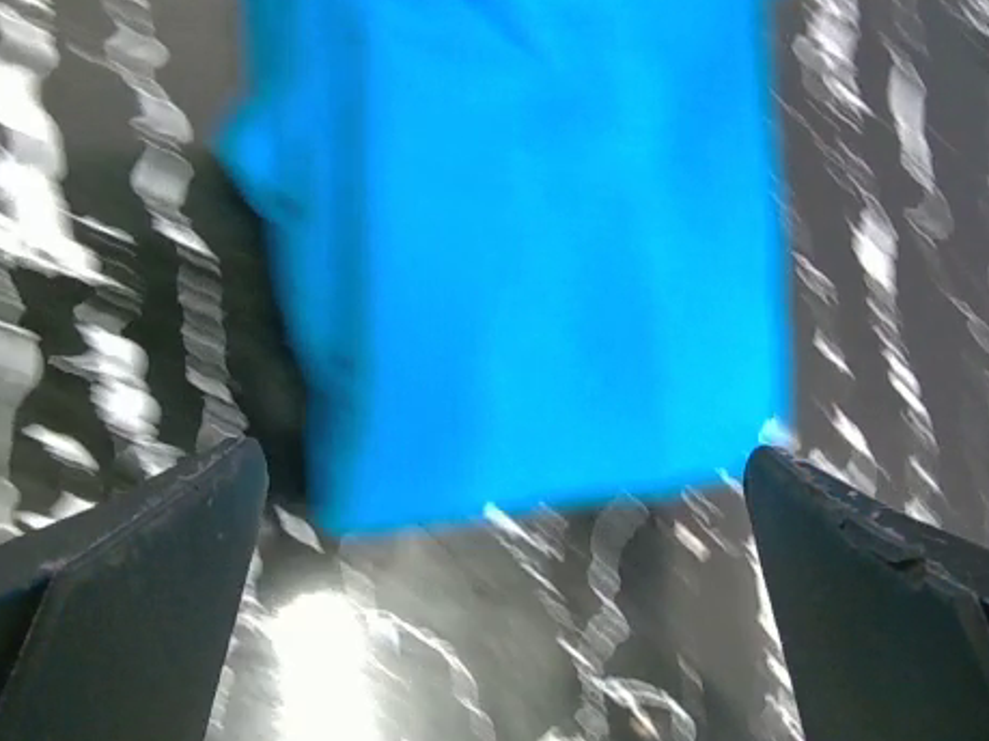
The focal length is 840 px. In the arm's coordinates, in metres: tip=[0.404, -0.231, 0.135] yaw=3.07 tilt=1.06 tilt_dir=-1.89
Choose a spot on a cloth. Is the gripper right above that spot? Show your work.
Cloth: pixel (500, 145)
Going straight down, the gripper lands at: (379, 474)
Offset right in the picture ~ 0.026 m
Offset up in the picture ~ 0.091 m
Picture right, in the arm's axes = (cos(yaw), sin(yaw)) = (cos(3.07), sin(3.07)) = (-0.997, 0.072)
Picture up, in the arm's axes = (-sin(yaw), cos(yaw)) = (-0.072, -0.997)
Move = offset right * picture right + offset up * picture up = 0.026 * (-0.997, 0.072) + 0.091 * (-0.072, -0.997) = (-0.032, -0.089) m
New position = tip + move = (0.404, -0.231) + (-0.032, -0.089) = (0.372, -0.320) m
Length of the move = sqrt((-0.032)**2 + (-0.089)**2) = 0.095 m
Lined up (within 0.02 m)? 0.095 >= 0.02, so no
